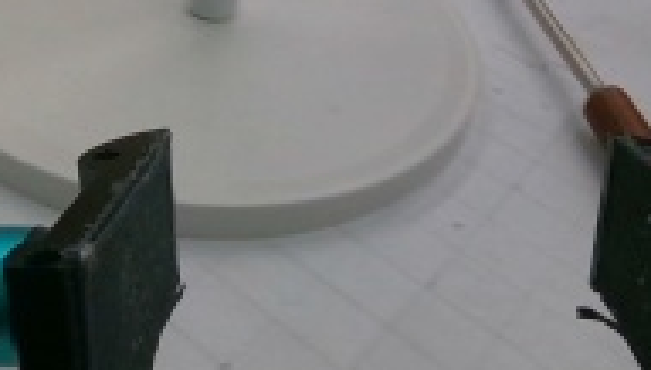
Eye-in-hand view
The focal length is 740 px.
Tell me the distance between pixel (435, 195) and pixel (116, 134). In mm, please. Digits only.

102

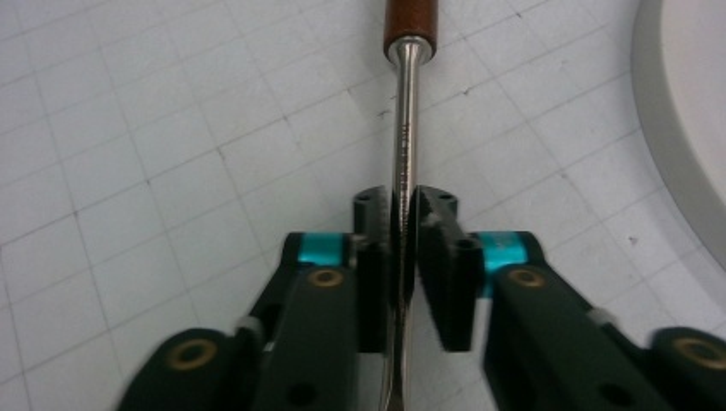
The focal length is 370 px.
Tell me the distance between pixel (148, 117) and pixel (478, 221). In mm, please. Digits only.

115

